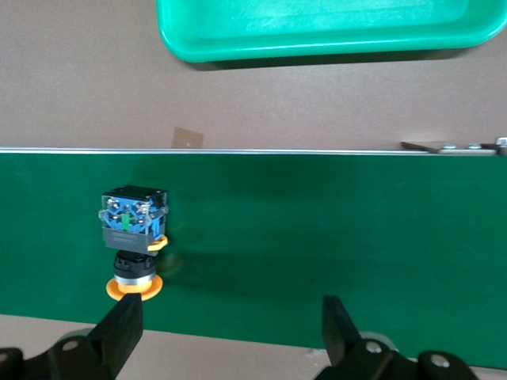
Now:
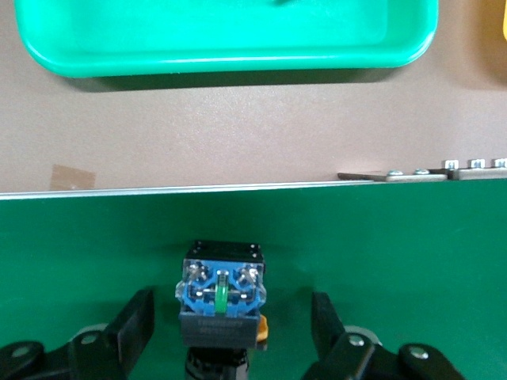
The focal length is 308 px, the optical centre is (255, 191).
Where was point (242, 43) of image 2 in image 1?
[325, 26]
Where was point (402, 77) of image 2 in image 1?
[476, 55]
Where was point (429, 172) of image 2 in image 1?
[481, 147]
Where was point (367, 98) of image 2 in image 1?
[437, 74]
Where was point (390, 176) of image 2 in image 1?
[443, 149]
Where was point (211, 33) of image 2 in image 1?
[300, 19]
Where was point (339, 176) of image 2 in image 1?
[402, 144]
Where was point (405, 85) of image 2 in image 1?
[479, 61]
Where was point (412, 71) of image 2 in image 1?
[486, 49]
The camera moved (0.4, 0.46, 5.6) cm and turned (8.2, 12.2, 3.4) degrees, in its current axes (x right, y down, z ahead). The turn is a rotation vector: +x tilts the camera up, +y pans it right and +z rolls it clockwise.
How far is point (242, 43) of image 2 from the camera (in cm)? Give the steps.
In image 1: (325, 26)
Lens distortion: small
Without the rotation = (325, 26) rotated by (-8.2, -12.2, -3.4) degrees = (248, 80)
Disparity in y = 80 − 43 = 37 px
Pixels from centre = 80 − 191 = -111 px
Depth = (focal length × move down − pixels from centre × move ahead) / disparity = (308 × 0.46 − (-111) × 5.6) / 37 = (141.68 − (-621.6)) / 37 = 763.28 / 37 = 20.6 cm
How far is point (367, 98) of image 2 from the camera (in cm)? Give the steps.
In image 1: (437, 74)
Lens distortion: small
Without the rotation = (437, 74) rotated by (-8.2, -12.2, -3.4) degrees = (347, 123)
Disparity in y = 123 − 98 = 25 px
Pixels from centre = 123 − 191 = -68 px
Depth = (focal length × move down − pixels from centre × move ahead) / disparity = (308 × 0.46 − (-68) × 5.6) / 25 = (141.68 − (-380.8)) / 25 = 522.48 / 25 = 20.9 cm
